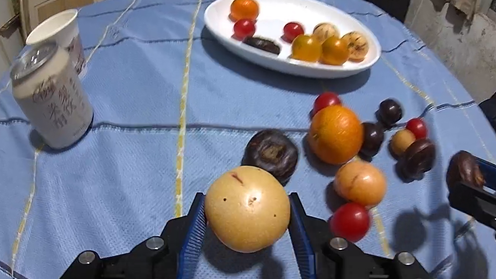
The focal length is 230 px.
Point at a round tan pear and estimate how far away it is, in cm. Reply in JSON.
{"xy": [246, 202], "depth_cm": 9.8}
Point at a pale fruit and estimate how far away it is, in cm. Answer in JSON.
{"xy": [359, 182], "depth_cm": 14.3}
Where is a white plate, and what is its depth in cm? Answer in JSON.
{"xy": [279, 9], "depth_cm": 36.4}
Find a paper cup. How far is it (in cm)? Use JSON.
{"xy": [60, 28], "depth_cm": 16.8}
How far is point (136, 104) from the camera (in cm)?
21.6
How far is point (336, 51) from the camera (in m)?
0.249
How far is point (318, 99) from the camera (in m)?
0.208
